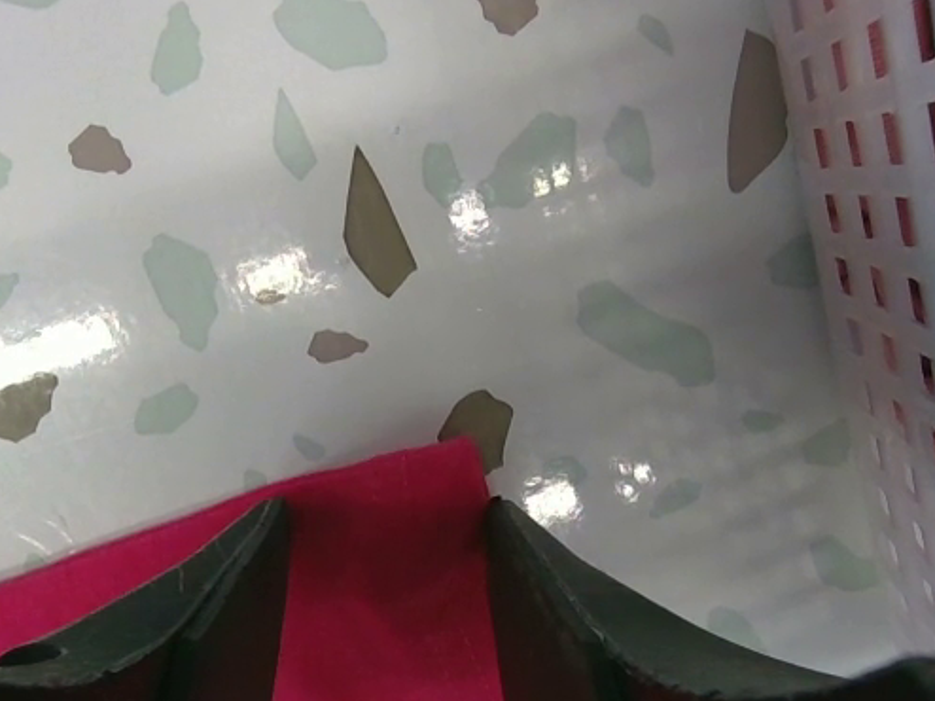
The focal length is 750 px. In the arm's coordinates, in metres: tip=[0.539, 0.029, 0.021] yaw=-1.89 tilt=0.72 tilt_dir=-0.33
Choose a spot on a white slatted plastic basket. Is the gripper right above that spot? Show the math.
White slatted plastic basket: at (879, 38)
Going straight down, the gripper lands at: (384, 511)
Offset right in the image ≈ 0.060 m
Offset up in the image ≈ 0.074 m
Image right, in the arm's axes = (cos(yaw), sin(yaw)) = (cos(-1.89), sin(-1.89)) = (-0.314, -0.949)
Image up, in the arm's axes = (-sin(yaw), cos(yaw)) = (0.949, -0.314)
Move = offset right × image right + offset up × image up = 0.060 × (-0.314, -0.949) + 0.074 × (0.949, -0.314) = (0.051, -0.080) m
Target = tip + move = (0.539, 0.029) + (0.051, -0.080) = (0.590, -0.051) m
Length of the move = √(0.051² + (-0.080)²) = 0.095 m
Lined up (within 0.02 m)? 0.095 ≥ 0.02, so no
